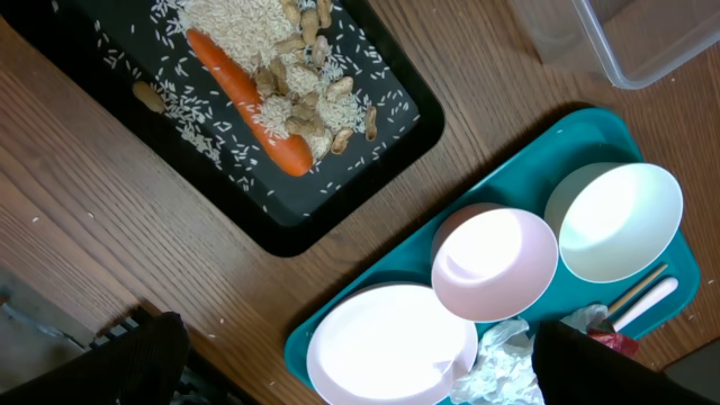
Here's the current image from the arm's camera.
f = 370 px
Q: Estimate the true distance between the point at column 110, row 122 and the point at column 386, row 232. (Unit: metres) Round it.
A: 0.26m
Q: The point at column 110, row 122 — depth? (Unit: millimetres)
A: 294mm
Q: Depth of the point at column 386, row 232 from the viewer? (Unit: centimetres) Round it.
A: 36cm
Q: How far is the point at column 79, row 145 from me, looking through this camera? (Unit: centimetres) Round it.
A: 30cm
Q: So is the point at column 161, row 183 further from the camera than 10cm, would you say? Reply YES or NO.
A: YES
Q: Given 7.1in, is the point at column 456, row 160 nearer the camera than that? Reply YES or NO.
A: NO
